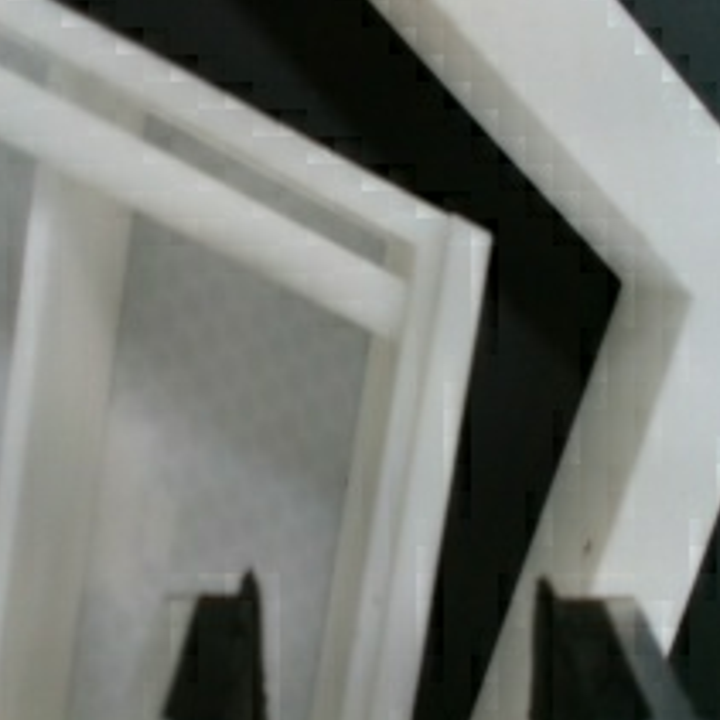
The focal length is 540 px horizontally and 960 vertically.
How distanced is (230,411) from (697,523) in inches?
4.39

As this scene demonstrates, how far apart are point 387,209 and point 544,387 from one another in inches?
3.01

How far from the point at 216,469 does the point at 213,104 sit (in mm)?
70

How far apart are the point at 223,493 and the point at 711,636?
0.14 meters

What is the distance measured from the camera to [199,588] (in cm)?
14.3

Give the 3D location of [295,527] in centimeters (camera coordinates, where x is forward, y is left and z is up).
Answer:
(14.3, 1.7, -2.5)

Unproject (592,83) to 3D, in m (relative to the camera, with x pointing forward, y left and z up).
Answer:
(0.111, -0.048, 0.032)

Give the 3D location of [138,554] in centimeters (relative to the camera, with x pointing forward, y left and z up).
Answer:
(14.2, 5.8, -2.8)

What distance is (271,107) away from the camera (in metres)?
0.14

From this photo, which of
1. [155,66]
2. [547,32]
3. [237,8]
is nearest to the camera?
[155,66]

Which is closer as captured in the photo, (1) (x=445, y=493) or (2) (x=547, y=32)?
(1) (x=445, y=493)

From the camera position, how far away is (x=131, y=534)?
142mm

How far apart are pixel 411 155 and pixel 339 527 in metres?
0.06

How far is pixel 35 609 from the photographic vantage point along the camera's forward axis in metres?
0.12

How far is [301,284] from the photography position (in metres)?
0.09

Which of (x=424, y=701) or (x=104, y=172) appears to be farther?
(x=424, y=701)

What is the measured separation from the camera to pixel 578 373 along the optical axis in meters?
0.14

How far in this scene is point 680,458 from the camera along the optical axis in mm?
118

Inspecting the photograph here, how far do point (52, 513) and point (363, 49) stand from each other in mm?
94

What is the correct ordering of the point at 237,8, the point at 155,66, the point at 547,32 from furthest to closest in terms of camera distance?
the point at 237,8 > the point at 547,32 > the point at 155,66

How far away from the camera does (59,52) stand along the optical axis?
8.2 centimetres

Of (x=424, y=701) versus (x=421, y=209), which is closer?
(x=421, y=209)

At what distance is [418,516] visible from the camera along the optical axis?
84mm
